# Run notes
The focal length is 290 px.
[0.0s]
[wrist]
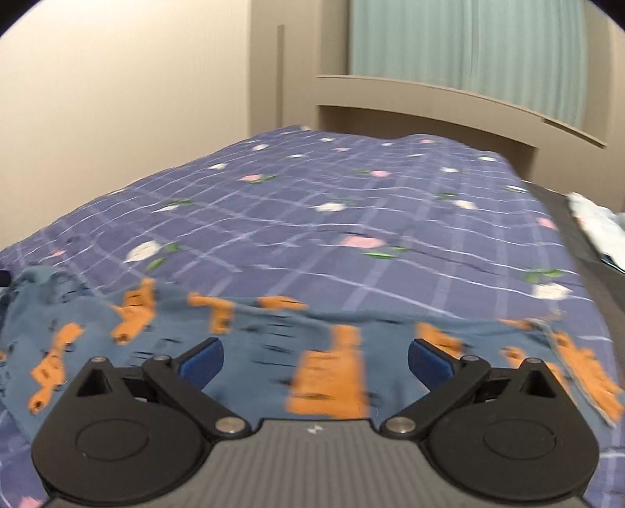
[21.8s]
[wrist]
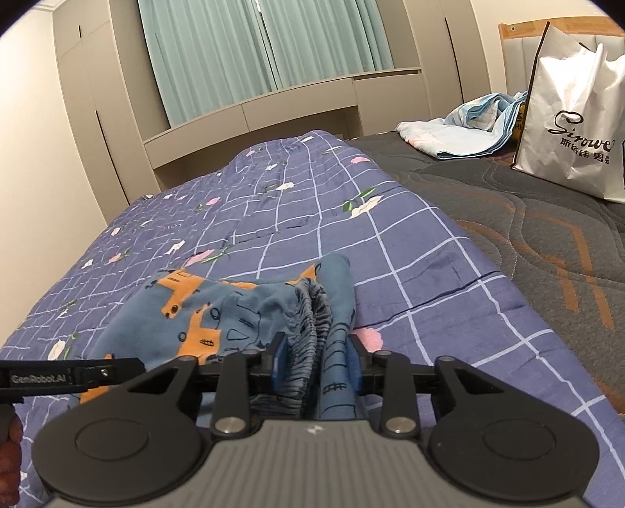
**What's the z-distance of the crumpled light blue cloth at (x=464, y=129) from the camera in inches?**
Approximately 29.9 inches

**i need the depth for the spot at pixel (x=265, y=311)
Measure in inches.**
Approximately 7.4 inches

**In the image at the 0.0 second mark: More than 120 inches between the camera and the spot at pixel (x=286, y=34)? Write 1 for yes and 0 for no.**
0

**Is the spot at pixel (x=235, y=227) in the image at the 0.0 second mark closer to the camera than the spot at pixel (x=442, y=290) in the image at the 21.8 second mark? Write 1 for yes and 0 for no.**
0

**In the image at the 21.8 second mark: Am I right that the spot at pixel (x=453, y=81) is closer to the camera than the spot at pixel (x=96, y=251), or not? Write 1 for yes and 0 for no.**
0

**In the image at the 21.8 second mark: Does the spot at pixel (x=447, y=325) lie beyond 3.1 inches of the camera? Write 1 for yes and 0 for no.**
1

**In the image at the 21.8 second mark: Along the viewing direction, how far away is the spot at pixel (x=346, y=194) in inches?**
Approximately 17.2 inches

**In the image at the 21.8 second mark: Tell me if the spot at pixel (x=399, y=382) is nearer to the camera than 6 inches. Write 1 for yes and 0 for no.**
1

